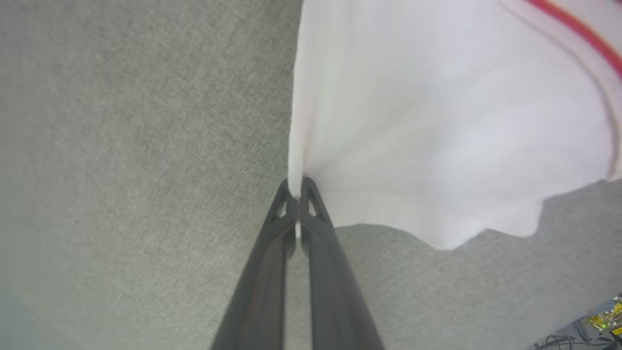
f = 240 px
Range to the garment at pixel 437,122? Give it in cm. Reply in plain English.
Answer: The estimated depth of the garment at pixel 437,122 from the camera is 9.7 centimeters.
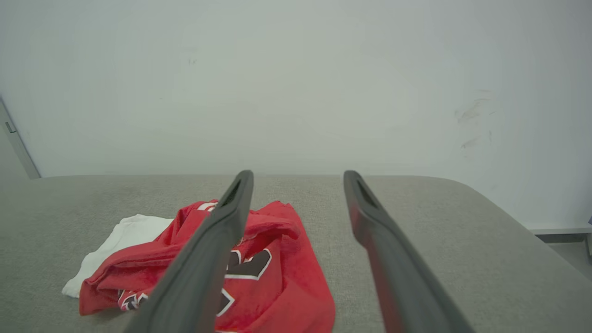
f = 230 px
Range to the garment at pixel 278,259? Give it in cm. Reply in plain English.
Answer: The estimated depth of the garment at pixel 278,259 from the camera is 23.7 centimeters.
